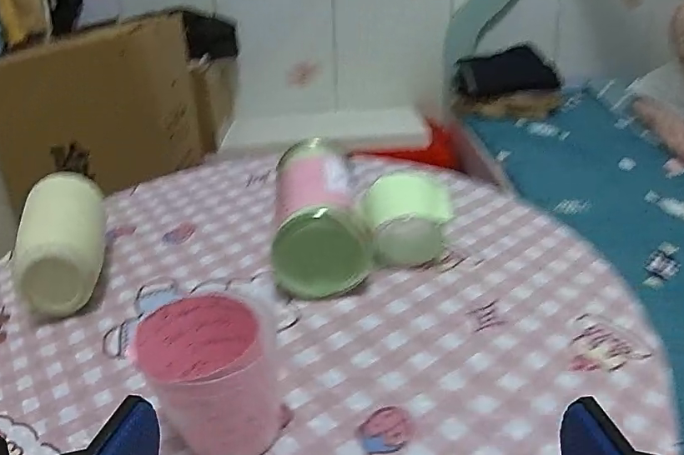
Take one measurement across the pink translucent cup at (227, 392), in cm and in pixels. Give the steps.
Physical span ≈ 8.8 cm
Endpoints: (173, 300), (262, 453)
Apparent span = √((262 - 173)² + (453 - 300)²) = 177 px
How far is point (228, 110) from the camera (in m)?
1.652
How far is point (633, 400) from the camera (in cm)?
25.6
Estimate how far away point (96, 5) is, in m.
1.392
